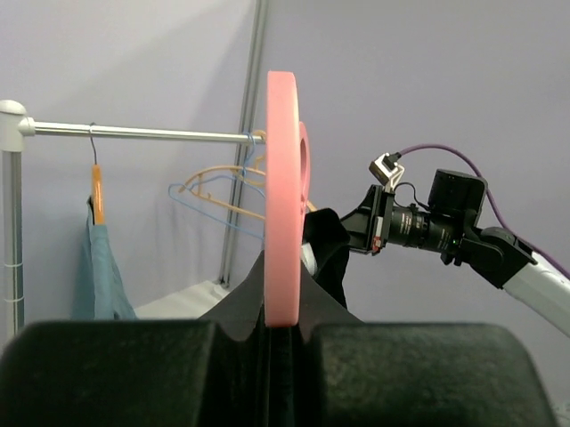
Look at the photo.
Q: What's the camera's distance to the spot at pixel (275,350)? [centimeters] Round it.
A: 8 cm
Q: If I'm looking through this camera, how far away is the spot at pixel (435,95)? [centimeters] Round it.
A: 76 cm
Q: Estimate the camera's range to the spot at pixel (379,132). [centimeters] Round it.
A: 85 cm
Q: Does the spot at pixel (43,30) appear deeper in the image than the spot at pixel (354,171)? True or false?
A: false
Q: nearer the camera? the spot at pixel (552,285) or the spot at pixel (517,98)
A: the spot at pixel (552,285)
